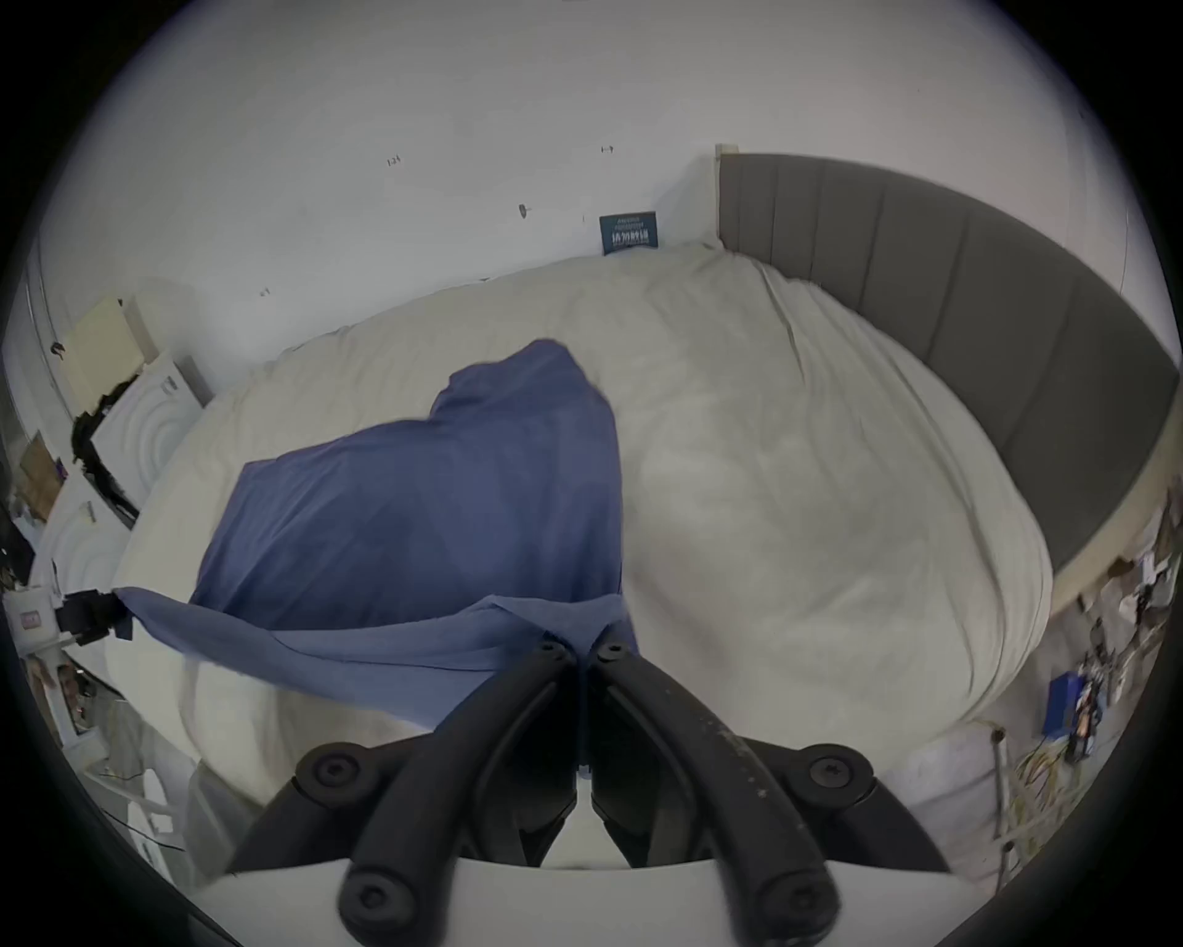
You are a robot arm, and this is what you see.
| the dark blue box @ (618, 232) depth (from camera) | 0.91 m |
